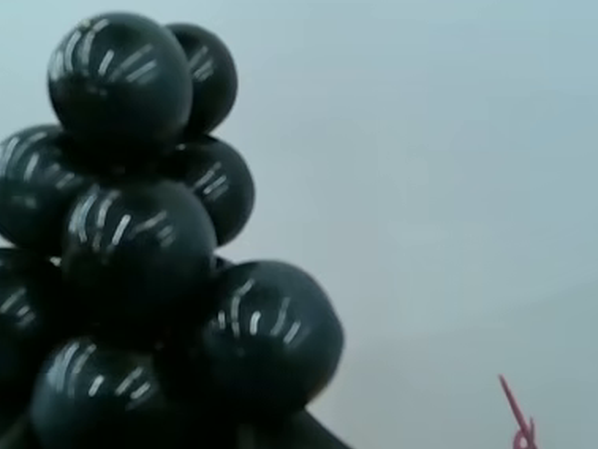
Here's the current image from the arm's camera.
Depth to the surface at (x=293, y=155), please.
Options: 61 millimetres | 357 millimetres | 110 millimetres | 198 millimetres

357 millimetres

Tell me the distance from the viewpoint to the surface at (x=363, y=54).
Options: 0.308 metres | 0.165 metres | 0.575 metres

0.308 metres

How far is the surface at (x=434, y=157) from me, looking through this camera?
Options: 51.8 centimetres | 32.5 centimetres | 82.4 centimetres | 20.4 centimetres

32.5 centimetres

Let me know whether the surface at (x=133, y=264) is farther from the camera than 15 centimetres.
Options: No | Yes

No

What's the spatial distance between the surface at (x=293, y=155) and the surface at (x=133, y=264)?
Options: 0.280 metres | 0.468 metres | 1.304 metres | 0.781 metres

0.280 metres

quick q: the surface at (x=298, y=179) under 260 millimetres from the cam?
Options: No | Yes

No

